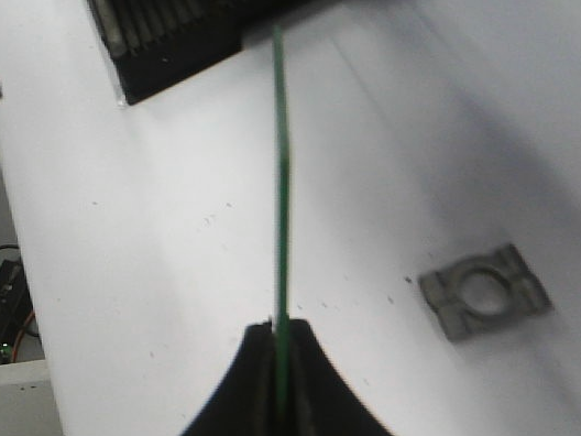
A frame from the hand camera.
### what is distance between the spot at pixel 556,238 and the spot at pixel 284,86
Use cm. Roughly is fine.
19 centimeters

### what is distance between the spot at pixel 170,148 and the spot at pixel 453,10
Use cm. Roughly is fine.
21 centimeters

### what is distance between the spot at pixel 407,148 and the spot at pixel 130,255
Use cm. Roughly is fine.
19 centimeters

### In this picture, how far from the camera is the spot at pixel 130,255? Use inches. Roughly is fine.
13 inches

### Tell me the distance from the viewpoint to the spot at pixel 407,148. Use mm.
336 millimeters

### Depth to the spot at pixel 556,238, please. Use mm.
297 millimeters

